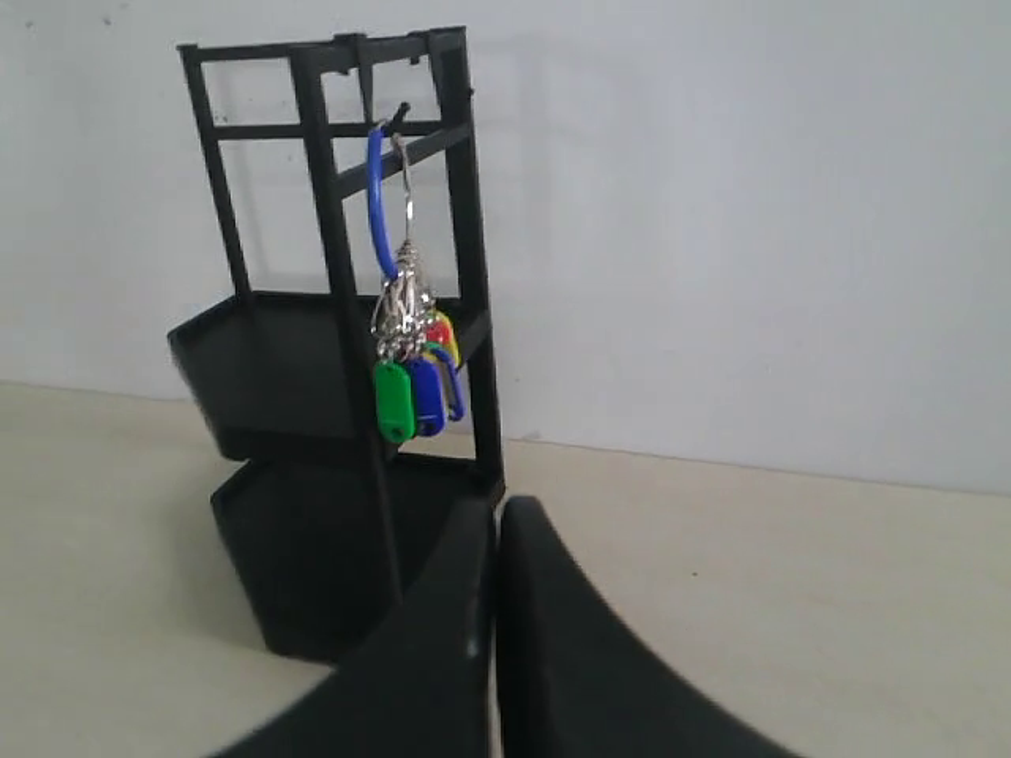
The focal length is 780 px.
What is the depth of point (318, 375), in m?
0.535
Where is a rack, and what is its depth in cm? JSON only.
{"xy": [332, 517], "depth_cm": 65.4}
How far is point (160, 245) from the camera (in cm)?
83.3
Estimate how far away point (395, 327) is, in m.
0.420
